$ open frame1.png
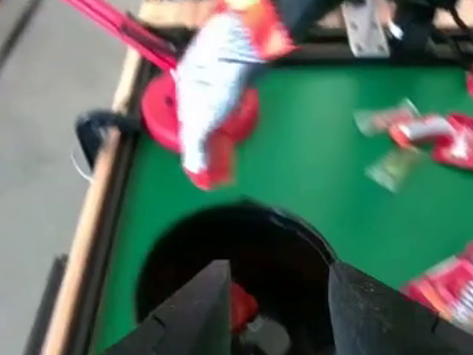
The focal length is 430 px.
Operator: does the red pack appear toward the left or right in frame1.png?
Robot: right
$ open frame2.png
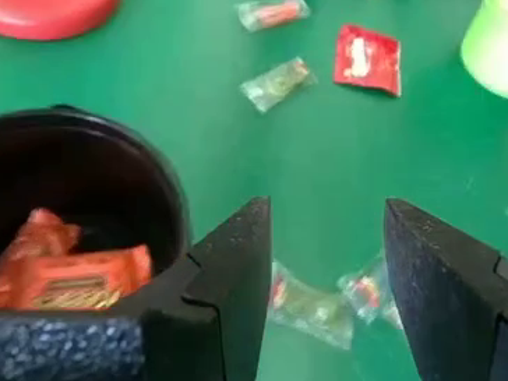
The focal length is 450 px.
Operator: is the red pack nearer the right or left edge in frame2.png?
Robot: right
